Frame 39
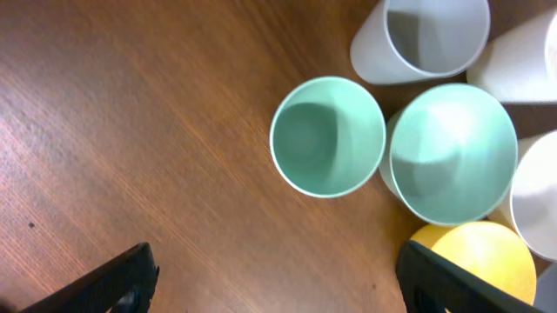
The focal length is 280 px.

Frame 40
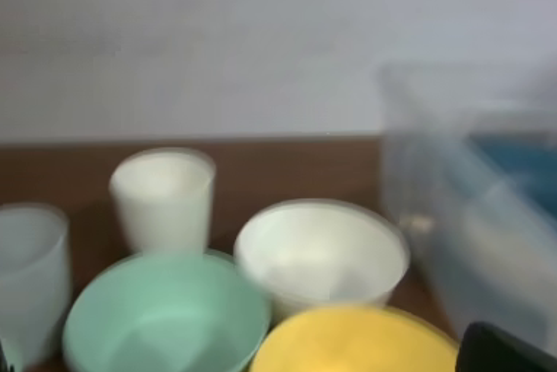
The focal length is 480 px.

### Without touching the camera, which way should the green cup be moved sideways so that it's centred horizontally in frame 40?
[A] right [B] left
A

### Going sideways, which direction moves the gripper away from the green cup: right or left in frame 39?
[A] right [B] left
B

